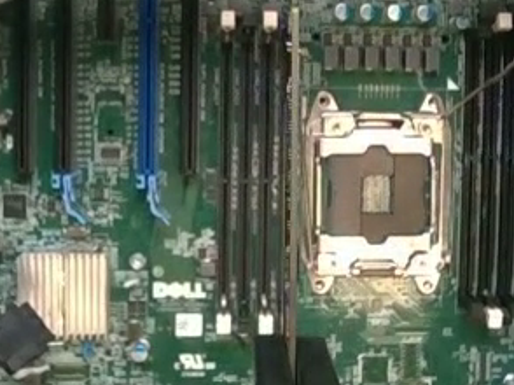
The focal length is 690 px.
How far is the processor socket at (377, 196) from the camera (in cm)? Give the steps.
Physical size ≈ 8.4 cm
Edges: (377, 112), (377, 275)
Apparent size = 275 − 112 = 163 px
Depth = focal length × physical size / apparent size = 690 × 8.4 / 163 = 35.6 cm
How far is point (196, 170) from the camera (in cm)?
34.7
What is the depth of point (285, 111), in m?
0.35
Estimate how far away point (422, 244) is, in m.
0.35
